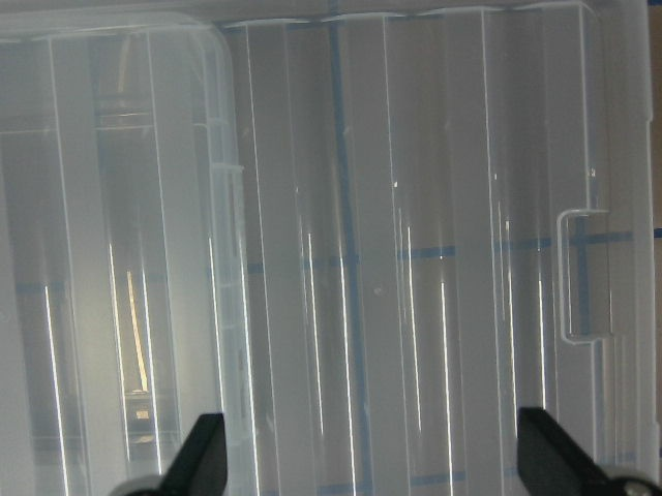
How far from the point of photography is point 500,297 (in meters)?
0.338

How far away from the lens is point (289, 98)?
340 millimetres

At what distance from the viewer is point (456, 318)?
33.5 centimetres

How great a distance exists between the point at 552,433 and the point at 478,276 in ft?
0.707

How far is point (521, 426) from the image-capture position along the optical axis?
140 millimetres

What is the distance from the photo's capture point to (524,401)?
1.119 feet

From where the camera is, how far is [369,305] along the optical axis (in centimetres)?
33.3

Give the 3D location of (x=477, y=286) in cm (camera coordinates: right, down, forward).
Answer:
(10.1, 2.7, 33.6)

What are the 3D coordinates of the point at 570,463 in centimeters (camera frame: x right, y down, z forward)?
(5.6, 5.1, 11.3)

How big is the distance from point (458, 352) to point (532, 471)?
20.3 cm

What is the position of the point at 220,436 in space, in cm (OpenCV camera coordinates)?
(-3.2, 5.5, 13.9)

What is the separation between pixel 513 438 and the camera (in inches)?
13.37

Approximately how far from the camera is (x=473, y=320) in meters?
0.336

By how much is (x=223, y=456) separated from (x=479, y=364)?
0.235 m

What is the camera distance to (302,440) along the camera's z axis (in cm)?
33.8
